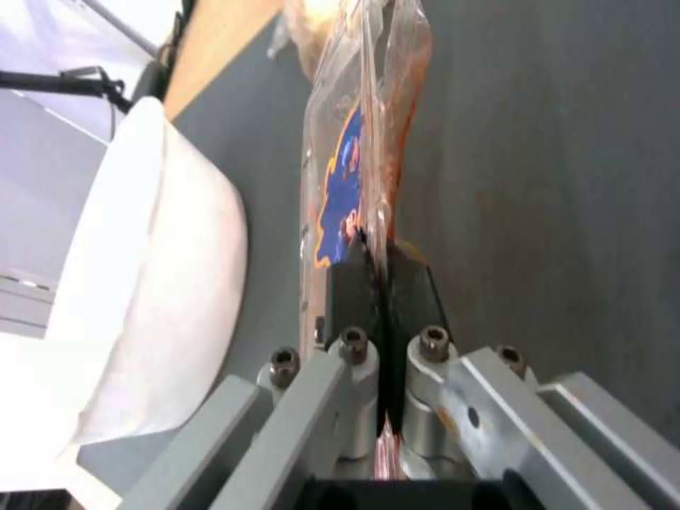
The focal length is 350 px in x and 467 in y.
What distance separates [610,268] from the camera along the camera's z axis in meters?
0.130

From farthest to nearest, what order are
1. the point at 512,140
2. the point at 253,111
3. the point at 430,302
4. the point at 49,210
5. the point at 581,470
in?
1. the point at 49,210
2. the point at 253,111
3. the point at 512,140
4. the point at 430,302
5. the point at 581,470

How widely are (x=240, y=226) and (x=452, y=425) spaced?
24.7 centimetres

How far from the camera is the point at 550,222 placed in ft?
0.486

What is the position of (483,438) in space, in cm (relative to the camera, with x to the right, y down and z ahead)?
(3.1, 3.0, 7.6)

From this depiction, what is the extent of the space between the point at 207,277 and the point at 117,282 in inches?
7.39

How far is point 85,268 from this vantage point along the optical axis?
359 millimetres

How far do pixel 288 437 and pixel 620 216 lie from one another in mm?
141

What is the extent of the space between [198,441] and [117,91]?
0.786 m

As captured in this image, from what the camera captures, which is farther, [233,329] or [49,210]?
[49,210]

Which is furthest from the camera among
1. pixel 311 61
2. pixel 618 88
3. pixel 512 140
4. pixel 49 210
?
pixel 49 210

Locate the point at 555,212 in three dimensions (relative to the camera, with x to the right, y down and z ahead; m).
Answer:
(0.093, -0.014, 0.148)

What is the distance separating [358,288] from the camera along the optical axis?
111 mm

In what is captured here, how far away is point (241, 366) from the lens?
0.265 m

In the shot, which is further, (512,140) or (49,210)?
(49,210)

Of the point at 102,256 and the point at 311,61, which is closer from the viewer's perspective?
the point at 311,61

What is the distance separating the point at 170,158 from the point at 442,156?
18.4 centimetres

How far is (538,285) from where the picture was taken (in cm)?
14.5

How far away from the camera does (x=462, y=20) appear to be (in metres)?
0.206

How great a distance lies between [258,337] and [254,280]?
3.9 cm

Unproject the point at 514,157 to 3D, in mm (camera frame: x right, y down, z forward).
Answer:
(84, -36, 166)

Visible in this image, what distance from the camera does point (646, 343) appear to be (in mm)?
118

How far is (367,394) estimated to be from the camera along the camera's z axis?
90 mm
